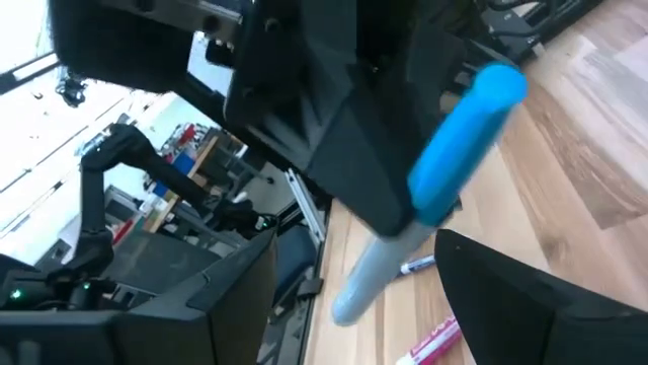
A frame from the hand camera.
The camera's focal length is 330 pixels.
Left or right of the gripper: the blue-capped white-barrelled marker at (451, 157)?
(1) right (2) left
(1)
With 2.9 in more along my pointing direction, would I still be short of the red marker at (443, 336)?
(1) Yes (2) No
(1)
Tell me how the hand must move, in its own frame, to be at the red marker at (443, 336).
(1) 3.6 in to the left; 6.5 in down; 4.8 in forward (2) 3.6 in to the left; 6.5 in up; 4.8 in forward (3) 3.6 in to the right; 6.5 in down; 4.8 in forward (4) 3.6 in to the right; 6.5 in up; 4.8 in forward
(3)
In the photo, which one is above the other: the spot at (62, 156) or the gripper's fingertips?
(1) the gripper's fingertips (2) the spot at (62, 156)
(2)
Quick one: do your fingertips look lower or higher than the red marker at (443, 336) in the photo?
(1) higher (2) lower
(1)
